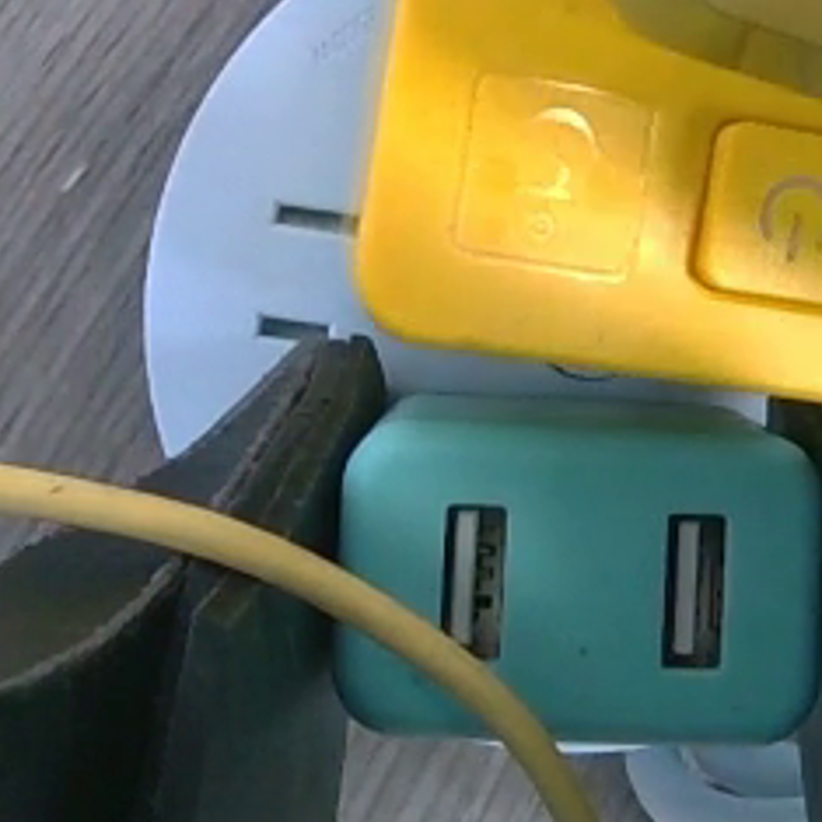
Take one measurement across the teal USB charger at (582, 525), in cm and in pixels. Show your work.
Actual size ≈ 2.7 cm
Edges: (574, 738), (587, 402)
Size in the image = √((587 − 574)² + (738 − 402)²) = 336 px
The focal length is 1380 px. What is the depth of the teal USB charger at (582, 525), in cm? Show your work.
Depth = focal length × actual size ÷ size in the image = 1380 × 2.7 ÷ 336 = 11.1 cm
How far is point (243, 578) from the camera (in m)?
0.092
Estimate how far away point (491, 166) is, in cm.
9.5
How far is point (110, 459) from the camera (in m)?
0.175
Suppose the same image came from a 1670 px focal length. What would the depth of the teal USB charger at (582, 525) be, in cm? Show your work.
Depth = focal length × actual size ÷ size in the image = 1670 × 2.7 ÷ 336 = 13.4 cm
